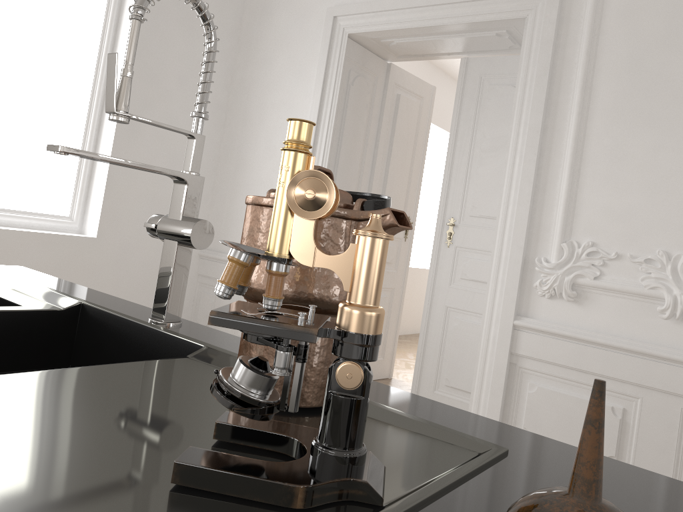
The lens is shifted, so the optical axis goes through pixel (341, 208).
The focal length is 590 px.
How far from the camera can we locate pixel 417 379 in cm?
392

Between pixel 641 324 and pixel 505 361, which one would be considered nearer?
pixel 641 324

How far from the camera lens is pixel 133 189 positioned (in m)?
3.93

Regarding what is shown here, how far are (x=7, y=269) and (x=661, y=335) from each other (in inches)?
102

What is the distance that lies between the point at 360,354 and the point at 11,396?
0.36 m

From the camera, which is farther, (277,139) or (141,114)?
(277,139)

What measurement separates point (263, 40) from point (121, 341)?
3693 mm

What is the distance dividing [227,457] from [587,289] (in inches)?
107

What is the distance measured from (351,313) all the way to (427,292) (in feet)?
11.7

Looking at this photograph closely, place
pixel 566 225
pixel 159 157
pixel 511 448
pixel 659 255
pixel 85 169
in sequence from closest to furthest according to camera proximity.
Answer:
pixel 511 448 < pixel 659 255 < pixel 566 225 < pixel 85 169 < pixel 159 157

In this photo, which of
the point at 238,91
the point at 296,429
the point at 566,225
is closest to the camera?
the point at 296,429

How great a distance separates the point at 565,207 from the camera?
9.65 feet

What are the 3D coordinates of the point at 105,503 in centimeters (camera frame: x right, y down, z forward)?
(-16, 20, 40)

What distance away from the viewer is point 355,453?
469 millimetres

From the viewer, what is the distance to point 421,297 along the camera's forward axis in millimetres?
7426

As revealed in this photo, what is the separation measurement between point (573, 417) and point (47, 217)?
10.5ft

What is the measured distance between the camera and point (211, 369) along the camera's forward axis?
81 centimetres

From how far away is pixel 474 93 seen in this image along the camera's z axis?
156 inches

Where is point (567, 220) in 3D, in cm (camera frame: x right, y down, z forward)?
(113, 6, 294)

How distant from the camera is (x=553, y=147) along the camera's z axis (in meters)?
3.05

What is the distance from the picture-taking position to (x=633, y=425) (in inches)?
105

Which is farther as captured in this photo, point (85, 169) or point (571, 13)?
point (85, 169)

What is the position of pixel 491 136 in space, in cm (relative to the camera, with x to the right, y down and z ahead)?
(98, -47, 383)
